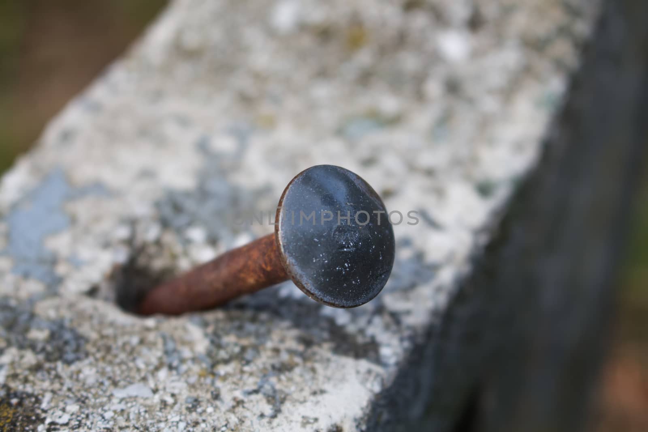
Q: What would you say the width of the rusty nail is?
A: 1.6cm
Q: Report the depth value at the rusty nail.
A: 10.8cm
